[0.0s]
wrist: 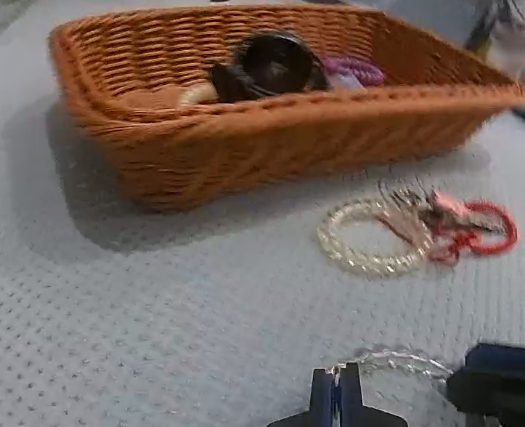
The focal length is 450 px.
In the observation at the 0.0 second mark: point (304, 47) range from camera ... 25.2cm
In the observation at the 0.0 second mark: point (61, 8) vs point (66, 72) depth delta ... 50.8cm
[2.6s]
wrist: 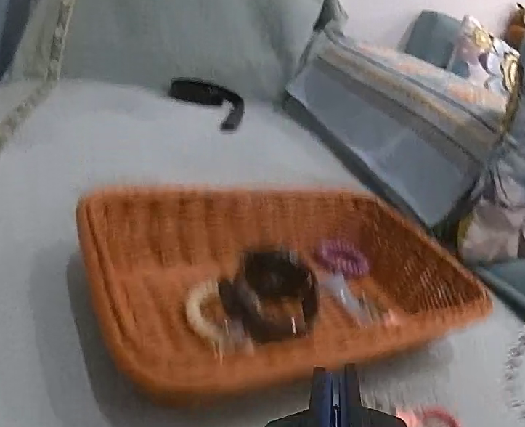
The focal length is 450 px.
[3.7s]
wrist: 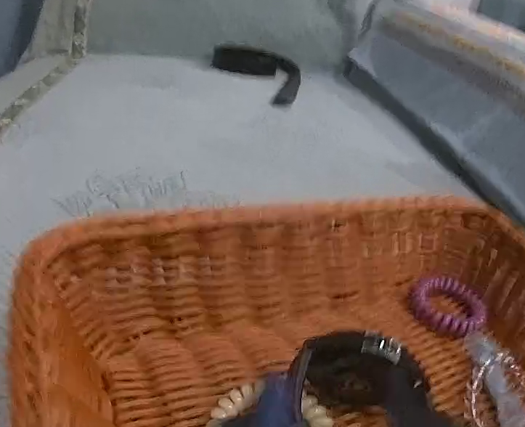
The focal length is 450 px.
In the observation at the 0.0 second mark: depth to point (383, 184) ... 25.2cm
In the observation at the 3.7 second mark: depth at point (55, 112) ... 52.1cm
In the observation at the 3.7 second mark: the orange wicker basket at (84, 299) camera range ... 19.2cm
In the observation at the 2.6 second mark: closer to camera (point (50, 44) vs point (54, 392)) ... point (54, 392)
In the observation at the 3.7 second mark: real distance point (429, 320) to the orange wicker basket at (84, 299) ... 18.5cm
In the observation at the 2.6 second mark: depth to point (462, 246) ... 53.2cm
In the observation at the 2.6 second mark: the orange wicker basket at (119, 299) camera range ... 22.0cm
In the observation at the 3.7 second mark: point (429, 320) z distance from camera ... 23.8cm
